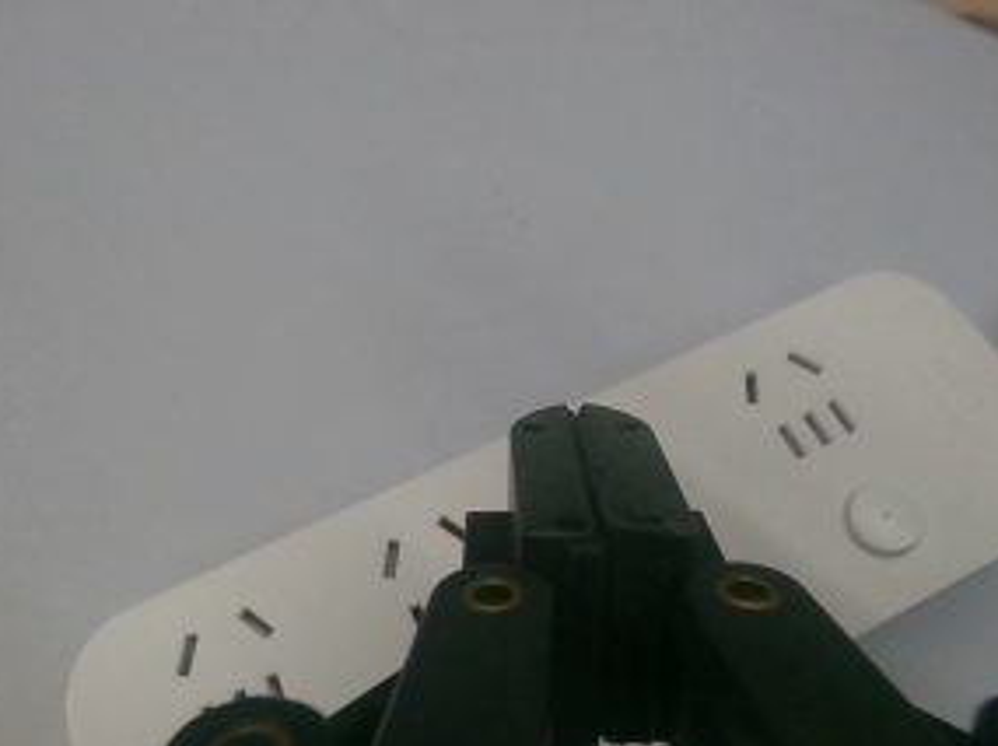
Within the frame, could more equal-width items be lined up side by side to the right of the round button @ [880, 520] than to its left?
no
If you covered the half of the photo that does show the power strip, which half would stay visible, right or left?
left
